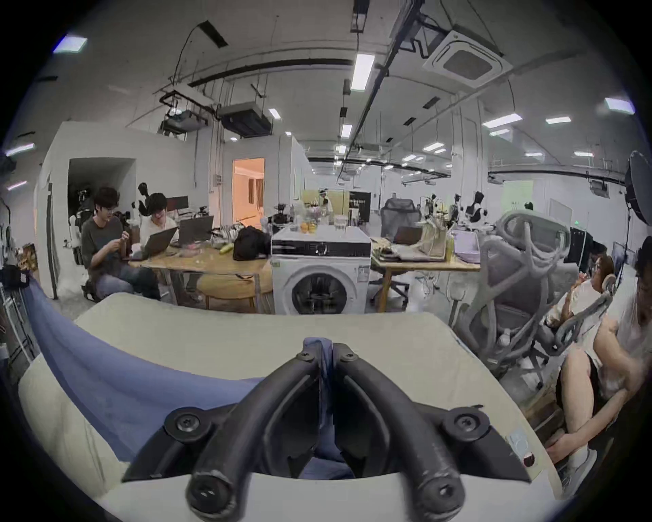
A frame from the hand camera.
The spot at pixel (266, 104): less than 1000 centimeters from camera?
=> yes
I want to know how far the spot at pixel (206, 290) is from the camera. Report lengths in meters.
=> The depth is 1.273 meters.
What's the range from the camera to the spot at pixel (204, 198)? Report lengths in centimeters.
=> About 488.3 centimeters from the camera.
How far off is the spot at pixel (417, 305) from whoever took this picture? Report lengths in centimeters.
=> Roughly 199.3 centimeters from the viewpoint.
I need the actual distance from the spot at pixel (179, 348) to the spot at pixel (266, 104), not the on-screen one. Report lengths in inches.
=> roughly 300.3 inches
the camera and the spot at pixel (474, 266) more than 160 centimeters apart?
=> no
